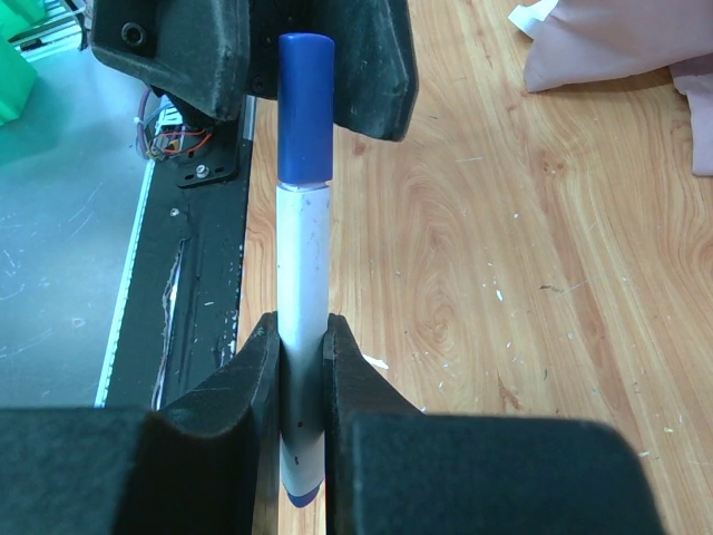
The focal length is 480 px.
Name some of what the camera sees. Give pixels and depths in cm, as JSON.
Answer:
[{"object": "table", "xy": [628, 201], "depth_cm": 36.8}, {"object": "pen", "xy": [302, 256], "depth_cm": 10.9}]

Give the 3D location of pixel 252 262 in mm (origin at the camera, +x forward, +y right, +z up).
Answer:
(428, -94, 5)

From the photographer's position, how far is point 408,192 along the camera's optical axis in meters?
0.42

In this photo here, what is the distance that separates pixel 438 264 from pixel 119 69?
289 millimetres

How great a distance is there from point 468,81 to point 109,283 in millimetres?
401

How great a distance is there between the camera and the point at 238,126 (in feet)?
1.67

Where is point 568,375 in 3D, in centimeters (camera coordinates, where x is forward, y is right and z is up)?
(32.0, 13.7, -7.0)

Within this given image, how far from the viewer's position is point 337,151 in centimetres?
46.7

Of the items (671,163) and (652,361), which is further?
(671,163)

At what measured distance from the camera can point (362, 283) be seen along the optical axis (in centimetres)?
38.9

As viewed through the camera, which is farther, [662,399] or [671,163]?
[671,163]

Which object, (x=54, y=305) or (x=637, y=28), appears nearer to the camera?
(x=637, y=28)

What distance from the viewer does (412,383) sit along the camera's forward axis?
0.34m

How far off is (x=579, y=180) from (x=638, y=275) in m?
0.09

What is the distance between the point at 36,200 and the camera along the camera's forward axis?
0.55 metres

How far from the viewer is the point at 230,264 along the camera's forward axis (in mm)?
432

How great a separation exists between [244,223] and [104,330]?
16.3 cm

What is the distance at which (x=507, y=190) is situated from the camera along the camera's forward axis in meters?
0.40
